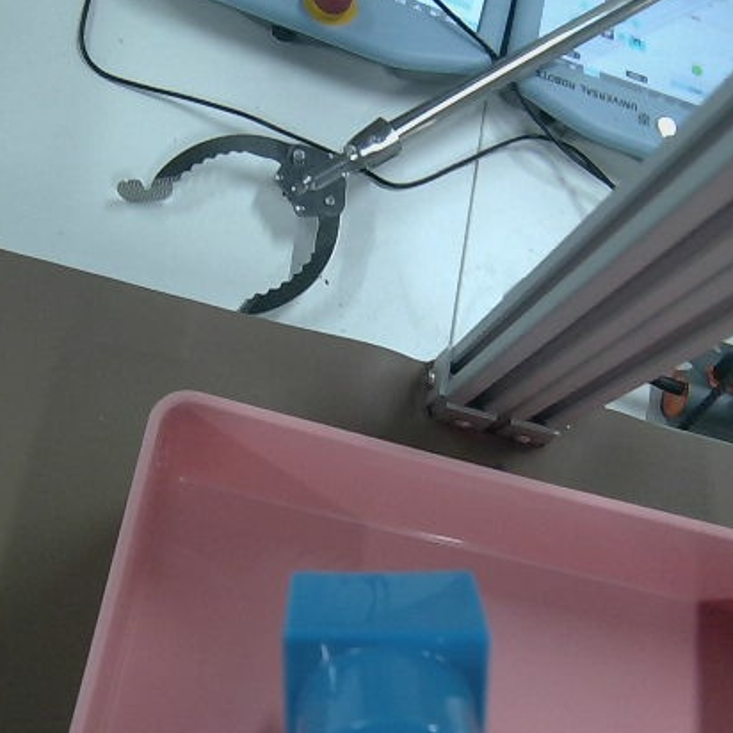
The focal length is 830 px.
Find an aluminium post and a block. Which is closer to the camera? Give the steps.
Aluminium post: at (643, 298), depth ≈ 27.0 cm
Block: at (385, 723), depth ≈ 14.5 cm
Comparison: 14.5 < 27.0
Closer to the camera: block
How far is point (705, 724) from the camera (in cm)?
40.6
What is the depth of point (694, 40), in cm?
64.0
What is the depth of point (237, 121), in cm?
56.6
